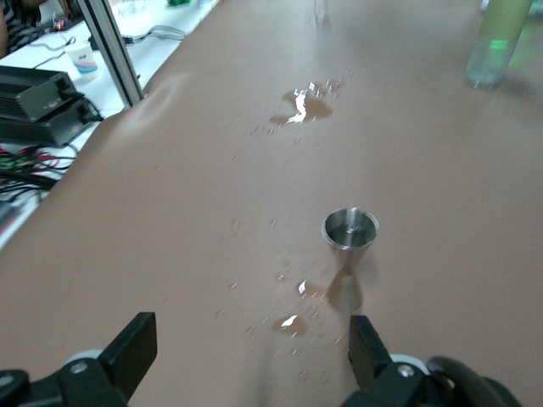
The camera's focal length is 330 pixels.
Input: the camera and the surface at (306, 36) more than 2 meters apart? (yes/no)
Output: no
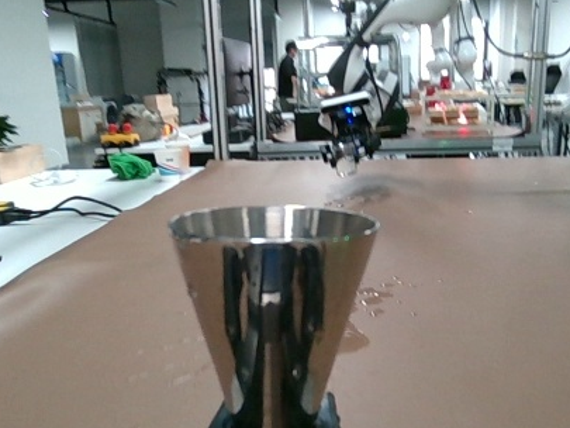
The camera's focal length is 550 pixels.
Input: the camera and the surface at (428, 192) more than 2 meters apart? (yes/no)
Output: no
